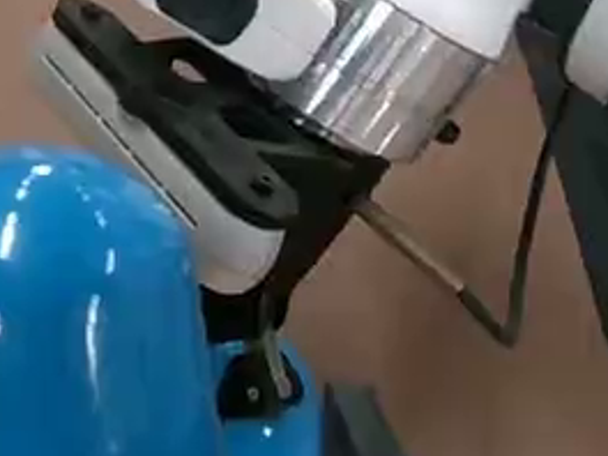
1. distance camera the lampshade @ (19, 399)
12.2 centimeters
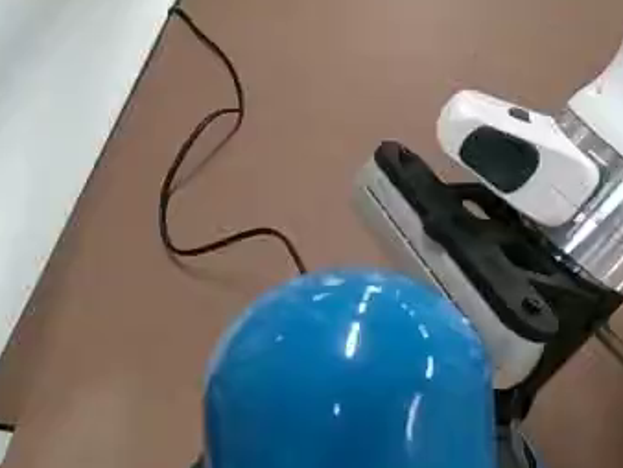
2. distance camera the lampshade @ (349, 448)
11.7 centimeters
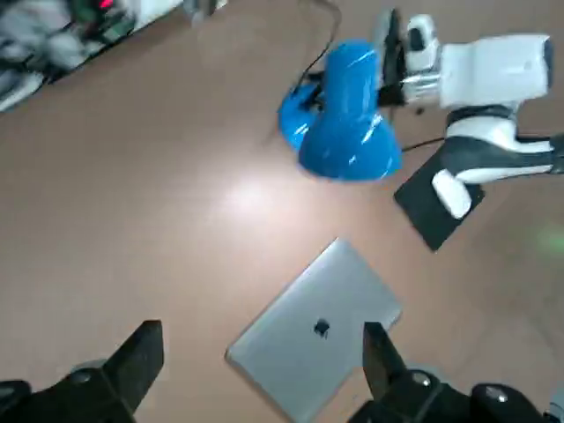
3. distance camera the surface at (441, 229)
74.9 centimeters
